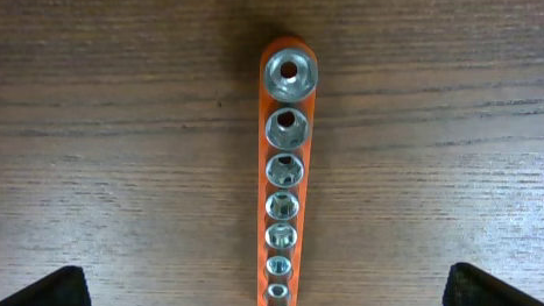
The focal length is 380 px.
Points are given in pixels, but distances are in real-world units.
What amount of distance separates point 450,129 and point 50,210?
16.0 cm

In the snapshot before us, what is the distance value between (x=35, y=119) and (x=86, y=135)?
0.064 feet

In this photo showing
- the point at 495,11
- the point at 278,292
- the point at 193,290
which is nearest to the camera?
the point at 495,11

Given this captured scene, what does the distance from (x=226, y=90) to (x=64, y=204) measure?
0.275ft

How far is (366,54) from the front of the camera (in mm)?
127

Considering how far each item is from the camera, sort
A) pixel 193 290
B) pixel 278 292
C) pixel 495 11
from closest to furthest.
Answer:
pixel 495 11 → pixel 278 292 → pixel 193 290

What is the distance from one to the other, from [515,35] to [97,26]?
138 millimetres

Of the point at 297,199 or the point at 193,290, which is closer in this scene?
the point at 297,199

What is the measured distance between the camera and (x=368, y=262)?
162 mm

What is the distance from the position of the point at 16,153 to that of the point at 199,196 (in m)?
0.073

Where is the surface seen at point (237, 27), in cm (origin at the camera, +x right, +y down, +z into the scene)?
(-1.2, -4.1, 12.4)

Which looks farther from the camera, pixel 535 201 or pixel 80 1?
pixel 535 201

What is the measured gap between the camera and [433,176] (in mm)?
144

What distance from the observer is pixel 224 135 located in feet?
0.458

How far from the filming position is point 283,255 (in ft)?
0.446

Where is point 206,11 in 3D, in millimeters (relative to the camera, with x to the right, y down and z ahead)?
(-21, -46, 123)

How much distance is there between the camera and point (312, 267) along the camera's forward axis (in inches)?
6.43

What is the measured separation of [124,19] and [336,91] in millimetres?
75

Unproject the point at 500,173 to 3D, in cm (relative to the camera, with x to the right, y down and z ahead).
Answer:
(8.7, 0.8, 14.3)

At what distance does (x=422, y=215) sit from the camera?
0.497 feet

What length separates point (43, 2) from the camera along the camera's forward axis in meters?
0.123

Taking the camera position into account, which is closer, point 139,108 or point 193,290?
point 139,108

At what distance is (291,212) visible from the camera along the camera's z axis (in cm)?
12.8
